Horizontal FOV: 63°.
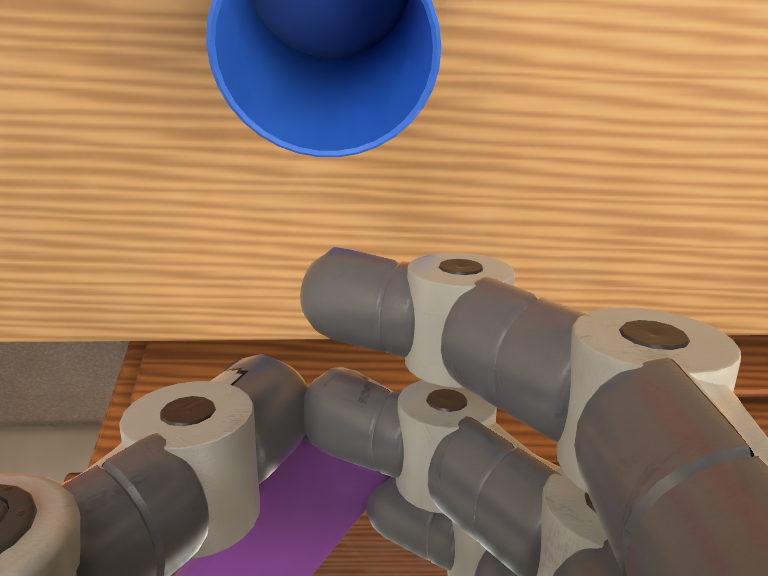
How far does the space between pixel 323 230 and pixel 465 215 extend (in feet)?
0.387

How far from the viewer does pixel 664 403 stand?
0.245 ft

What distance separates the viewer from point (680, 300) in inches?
23.42

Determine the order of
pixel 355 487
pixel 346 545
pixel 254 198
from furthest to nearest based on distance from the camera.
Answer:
pixel 346 545
pixel 254 198
pixel 355 487

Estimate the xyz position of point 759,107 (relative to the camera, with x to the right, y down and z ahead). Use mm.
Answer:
(276, -132, 458)

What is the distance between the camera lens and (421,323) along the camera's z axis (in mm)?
120

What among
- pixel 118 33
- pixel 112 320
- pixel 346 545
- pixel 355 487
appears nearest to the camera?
pixel 355 487

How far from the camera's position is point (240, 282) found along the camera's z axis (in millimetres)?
553

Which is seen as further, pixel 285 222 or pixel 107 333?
pixel 107 333

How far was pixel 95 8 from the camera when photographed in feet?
1.277

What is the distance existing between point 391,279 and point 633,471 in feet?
0.210

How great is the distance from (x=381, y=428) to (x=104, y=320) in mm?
513

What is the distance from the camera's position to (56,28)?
15.61 inches

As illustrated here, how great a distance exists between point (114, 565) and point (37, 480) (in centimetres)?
1.9

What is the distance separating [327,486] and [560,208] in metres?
0.405

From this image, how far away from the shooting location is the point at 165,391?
0.132 meters

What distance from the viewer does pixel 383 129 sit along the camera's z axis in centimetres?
33.0

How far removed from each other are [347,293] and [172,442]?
0.043m

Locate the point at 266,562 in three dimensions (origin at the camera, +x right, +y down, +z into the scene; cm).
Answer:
(-3.2, 7.4, 16.9)

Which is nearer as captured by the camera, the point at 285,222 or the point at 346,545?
the point at 285,222

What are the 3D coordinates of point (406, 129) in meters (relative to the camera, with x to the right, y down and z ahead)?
(0.016, -0.116, 0.457)

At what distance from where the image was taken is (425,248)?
0.536 m

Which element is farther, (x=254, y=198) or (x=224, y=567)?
(x=254, y=198)
